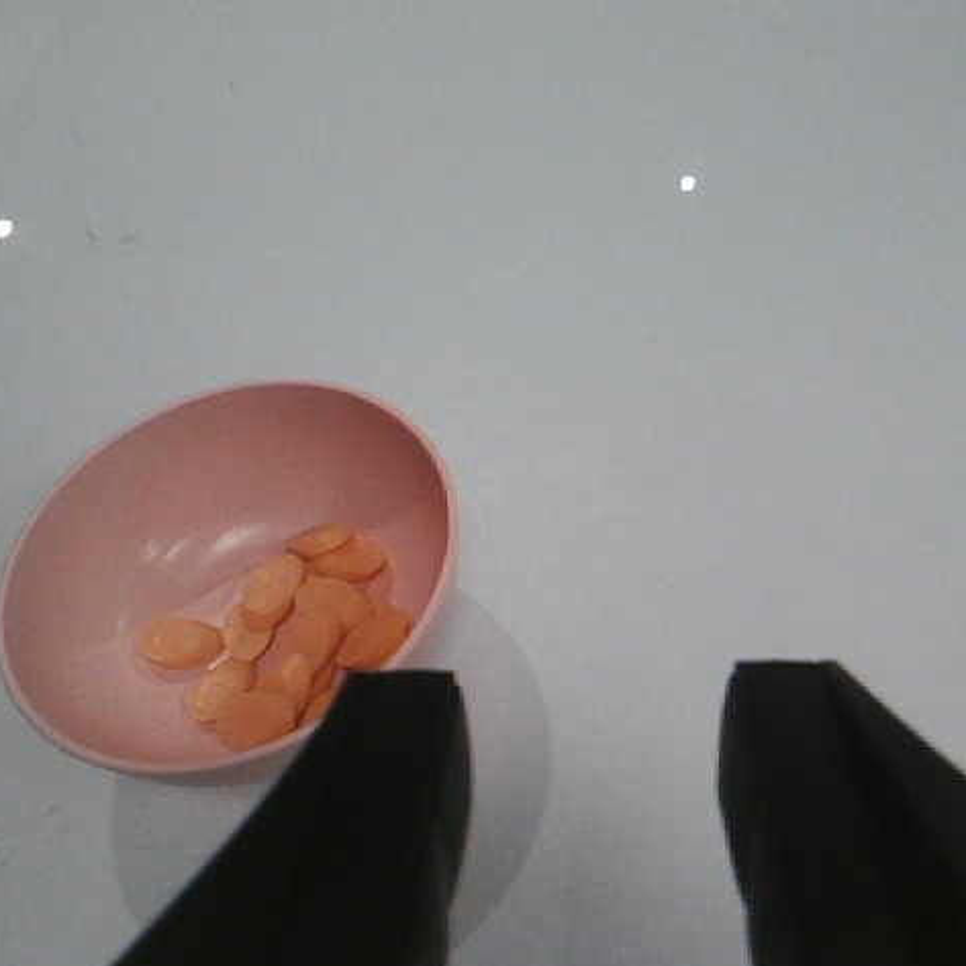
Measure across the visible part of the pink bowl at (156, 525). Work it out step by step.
Physical size ≈ 13.3 cm
Edge pixels: (35, 724), (413, 426)
Size in the image = √((413 - 35)² + (724 - 426)²) = 481 px
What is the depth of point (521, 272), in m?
0.449
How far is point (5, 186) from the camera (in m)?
0.520
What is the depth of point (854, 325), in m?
0.414
